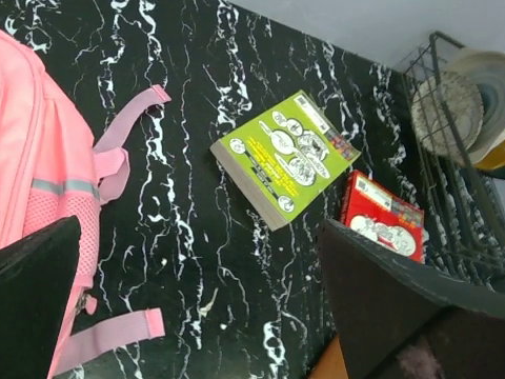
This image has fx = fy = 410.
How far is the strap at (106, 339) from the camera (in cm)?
34.2
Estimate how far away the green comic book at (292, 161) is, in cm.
53.6
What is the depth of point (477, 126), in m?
0.659
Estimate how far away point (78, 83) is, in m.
0.471
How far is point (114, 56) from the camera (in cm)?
51.3
